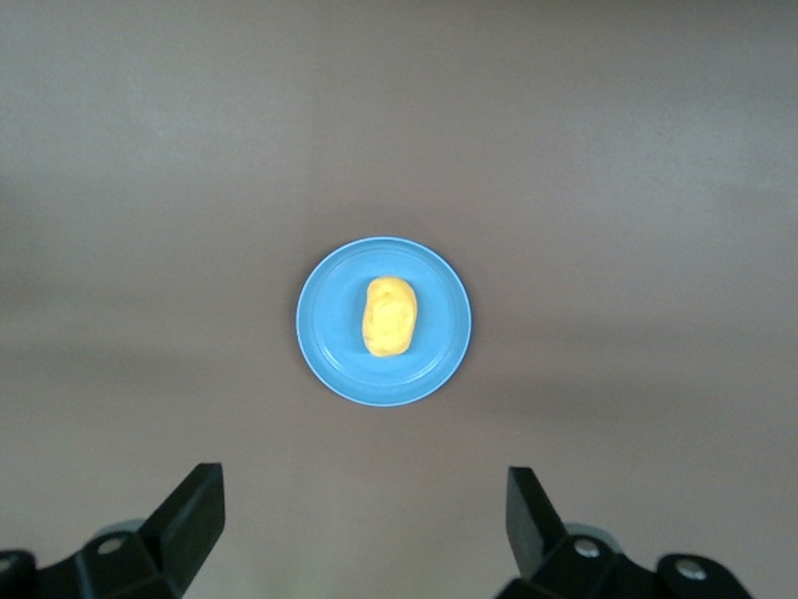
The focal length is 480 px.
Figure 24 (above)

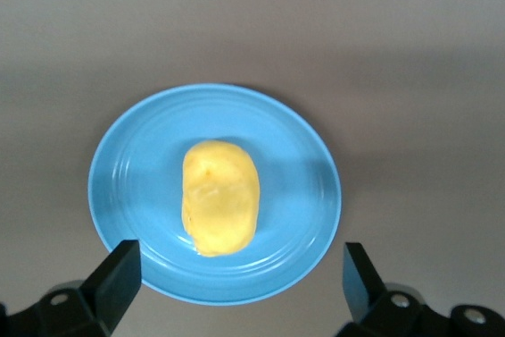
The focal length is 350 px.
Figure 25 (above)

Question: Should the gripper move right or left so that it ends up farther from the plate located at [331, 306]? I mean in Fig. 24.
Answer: right

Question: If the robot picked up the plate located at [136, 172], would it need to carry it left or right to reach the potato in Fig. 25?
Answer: right

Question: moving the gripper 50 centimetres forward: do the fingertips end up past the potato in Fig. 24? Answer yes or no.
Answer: Yes.

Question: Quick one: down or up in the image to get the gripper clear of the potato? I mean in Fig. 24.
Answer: down

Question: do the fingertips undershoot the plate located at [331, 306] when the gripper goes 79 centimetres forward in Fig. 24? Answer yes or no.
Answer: No.

